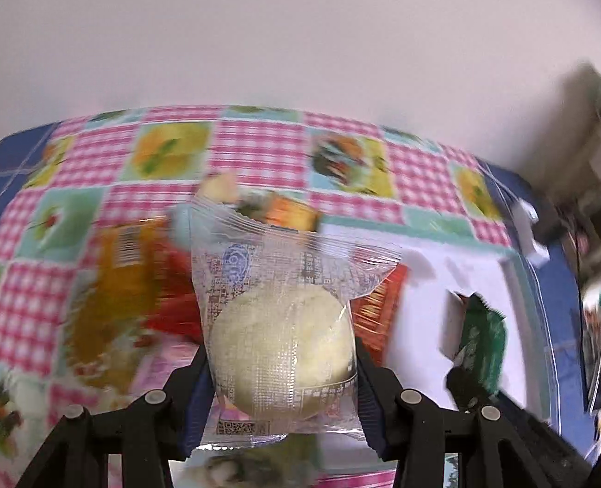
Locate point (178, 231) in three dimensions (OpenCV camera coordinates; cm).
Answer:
(-11.0, -1.3, 24.1)

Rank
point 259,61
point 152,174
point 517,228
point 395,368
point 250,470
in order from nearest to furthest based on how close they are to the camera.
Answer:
point 250,470, point 395,368, point 152,174, point 259,61, point 517,228

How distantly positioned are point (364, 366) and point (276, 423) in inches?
1.42

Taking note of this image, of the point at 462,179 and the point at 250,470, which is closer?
the point at 250,470

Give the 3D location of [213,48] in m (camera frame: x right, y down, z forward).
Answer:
(-0.116, -0.283, 0.322)

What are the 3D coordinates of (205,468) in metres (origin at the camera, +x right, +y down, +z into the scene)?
(-0.070, 0.168, 0.156)

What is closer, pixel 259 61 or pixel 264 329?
pixel 264 329

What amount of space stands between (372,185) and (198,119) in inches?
10.21

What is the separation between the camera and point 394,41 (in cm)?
31.9

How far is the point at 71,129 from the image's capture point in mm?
337

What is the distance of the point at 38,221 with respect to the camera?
0.802ft

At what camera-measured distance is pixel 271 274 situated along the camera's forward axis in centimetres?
10.4

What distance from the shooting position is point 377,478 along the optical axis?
0.556 feet

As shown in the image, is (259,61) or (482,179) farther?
(482,179)

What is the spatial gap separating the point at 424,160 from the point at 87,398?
517 millimetres

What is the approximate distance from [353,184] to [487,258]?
206 millimetres

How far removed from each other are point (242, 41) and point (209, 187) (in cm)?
23.3

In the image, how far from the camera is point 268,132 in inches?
14.43

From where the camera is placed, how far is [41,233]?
237 mm

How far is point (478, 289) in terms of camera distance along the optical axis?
0.960ft

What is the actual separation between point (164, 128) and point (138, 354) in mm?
307

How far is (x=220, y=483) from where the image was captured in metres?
0.151

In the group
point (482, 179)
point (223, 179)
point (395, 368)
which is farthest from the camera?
point (482, 179)
